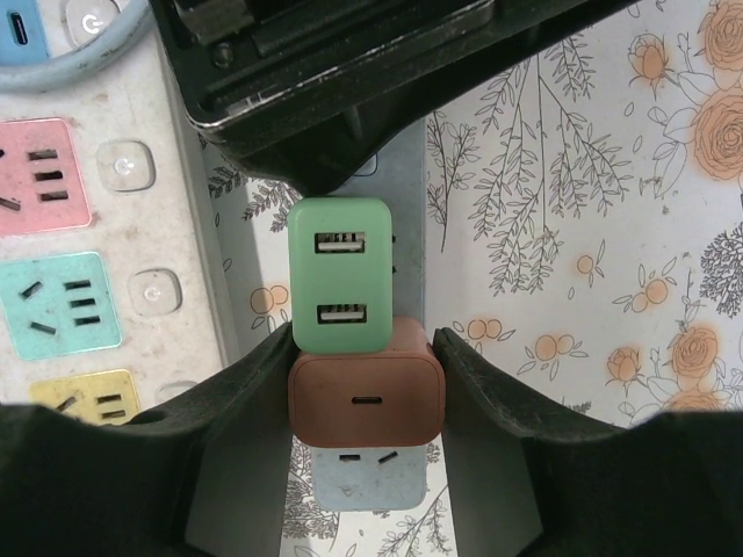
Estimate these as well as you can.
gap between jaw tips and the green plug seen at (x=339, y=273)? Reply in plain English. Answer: 4.0 centimetres, roughly.
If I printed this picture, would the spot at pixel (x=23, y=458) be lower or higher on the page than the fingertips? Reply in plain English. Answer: The spot at pixel (x=23, y=458) is lower in the picture.
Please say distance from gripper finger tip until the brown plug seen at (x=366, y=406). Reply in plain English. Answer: About 3.2 centimetres straight-line.
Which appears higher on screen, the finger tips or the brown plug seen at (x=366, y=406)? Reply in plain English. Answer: In the picture, the finger tips appear higher than the brown plug seen at (x=366, y=406).
